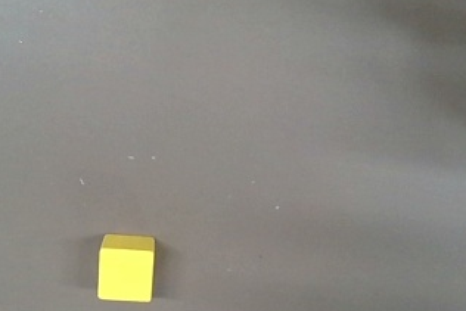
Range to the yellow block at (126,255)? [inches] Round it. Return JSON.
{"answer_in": 21}
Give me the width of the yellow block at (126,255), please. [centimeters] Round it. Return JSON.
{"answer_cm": 5}
